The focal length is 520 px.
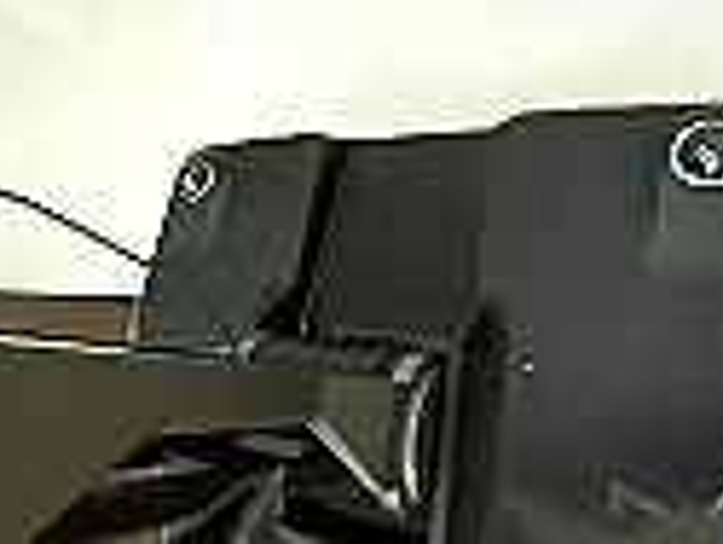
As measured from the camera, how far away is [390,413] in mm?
365

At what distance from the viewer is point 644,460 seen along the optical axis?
14.73 inches

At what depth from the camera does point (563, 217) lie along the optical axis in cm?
44.1

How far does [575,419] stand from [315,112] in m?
0.720

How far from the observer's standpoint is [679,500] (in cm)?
35.7

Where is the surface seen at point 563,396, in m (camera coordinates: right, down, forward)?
(0.157, 0.097, 0.404)

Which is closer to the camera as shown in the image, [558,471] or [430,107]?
[558,471]

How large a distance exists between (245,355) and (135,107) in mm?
947

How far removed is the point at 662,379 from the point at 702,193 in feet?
0.486

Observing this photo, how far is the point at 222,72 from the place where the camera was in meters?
1.063

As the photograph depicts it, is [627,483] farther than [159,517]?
Yes

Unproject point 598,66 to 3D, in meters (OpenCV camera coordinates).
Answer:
(0.339, -0.294, 0.742)

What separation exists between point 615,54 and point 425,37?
300mm

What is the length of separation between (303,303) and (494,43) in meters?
0.542

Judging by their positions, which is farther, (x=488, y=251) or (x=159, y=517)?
(x=488, y=251)

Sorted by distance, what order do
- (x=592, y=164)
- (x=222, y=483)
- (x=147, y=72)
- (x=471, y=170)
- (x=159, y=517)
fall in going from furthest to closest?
(x=147, y=72), (x=471, y=170), (x=592, y=164), (x=222, y=483), (x=159, y=517)

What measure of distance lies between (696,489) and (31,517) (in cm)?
39.1

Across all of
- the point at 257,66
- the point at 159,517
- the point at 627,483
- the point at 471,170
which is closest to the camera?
the point at 159,517

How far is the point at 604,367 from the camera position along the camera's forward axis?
0.401m

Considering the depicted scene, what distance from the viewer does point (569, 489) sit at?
38.3cm

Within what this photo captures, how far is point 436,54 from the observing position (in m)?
0.856

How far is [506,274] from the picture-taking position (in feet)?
1.460

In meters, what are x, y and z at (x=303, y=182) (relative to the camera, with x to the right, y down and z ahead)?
(-0.064, -0.101, 0.587)
